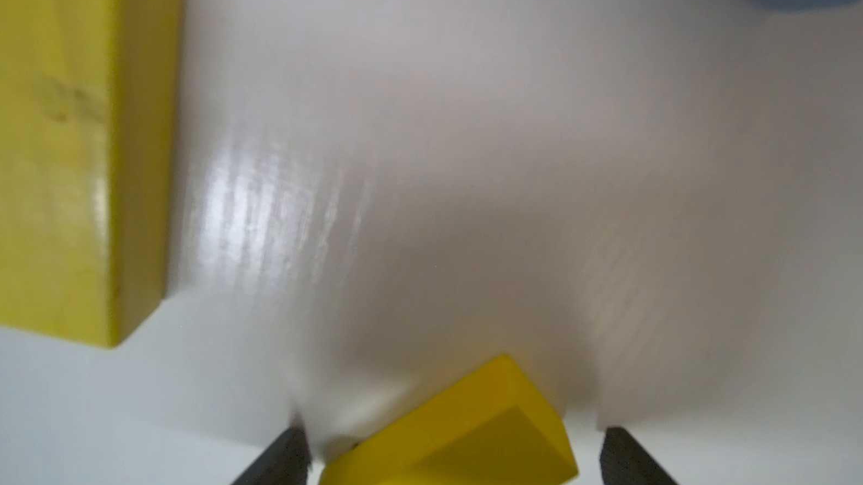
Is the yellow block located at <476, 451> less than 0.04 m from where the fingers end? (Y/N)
Y.

